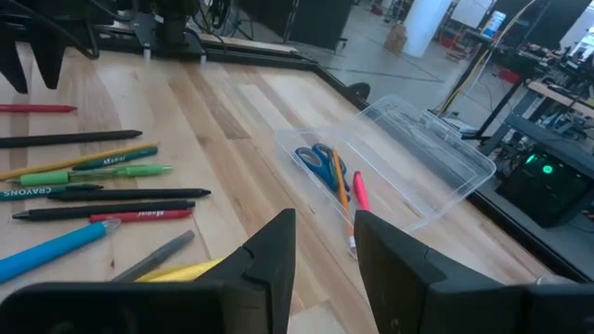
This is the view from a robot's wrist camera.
Going by depth from the camera, is the spot at 45,126 the nearer one relative to the spot at 293,28?
A) Yes B) No
A
For this image, determine the depth of the pink marker at 361,189.
A) 41.5 cm B) 9.0 cm C) 14.9 cm D) 24.9 cm
A
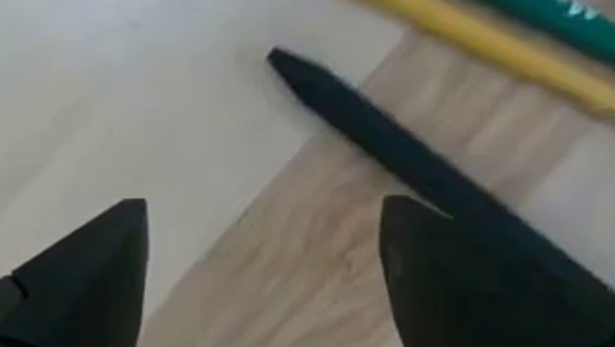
For this image, determine the depth of the black pen at 400,153.
A) 8.8 cm B) 5.1 cm C) 26.1 cm D) 15.1 cm
D
